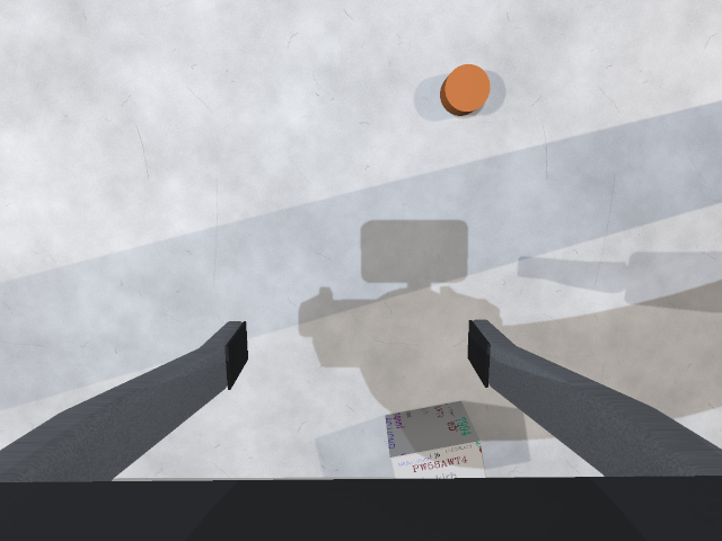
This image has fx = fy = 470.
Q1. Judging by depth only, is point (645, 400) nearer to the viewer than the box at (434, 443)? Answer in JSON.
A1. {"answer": false}

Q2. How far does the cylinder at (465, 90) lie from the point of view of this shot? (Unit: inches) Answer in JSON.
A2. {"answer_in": 12.4}

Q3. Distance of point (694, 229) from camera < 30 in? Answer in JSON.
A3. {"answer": true}

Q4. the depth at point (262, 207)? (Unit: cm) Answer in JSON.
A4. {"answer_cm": 35.0}

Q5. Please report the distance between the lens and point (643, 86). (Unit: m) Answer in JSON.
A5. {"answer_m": 0.336}

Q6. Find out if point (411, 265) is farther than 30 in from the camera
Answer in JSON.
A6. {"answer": false}

